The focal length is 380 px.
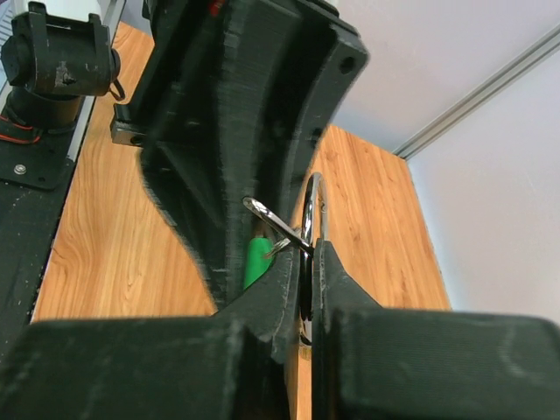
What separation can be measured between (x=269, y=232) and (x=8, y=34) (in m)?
0.524

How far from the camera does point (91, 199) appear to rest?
44.8 cm

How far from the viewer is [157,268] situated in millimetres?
452

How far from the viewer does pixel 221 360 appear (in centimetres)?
3.3

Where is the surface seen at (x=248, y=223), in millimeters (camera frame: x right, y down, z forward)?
(-12, 5, 146)

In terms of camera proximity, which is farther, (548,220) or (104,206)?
(548,220)

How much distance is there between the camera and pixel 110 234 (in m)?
0.441

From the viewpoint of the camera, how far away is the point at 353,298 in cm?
8.9

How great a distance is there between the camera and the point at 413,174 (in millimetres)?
967

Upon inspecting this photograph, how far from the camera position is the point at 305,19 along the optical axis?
13.8 centimetres

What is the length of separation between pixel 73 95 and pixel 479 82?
0.805 m

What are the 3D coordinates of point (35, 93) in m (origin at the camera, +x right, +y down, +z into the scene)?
(-0.248, -0.119, 0.395)

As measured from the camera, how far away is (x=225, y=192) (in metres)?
0.142

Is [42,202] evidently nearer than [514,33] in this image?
Yes

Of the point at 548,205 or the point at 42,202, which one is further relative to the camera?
the point at 548,205

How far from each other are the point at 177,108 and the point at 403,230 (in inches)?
28.54

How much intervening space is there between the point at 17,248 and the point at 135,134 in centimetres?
29.4
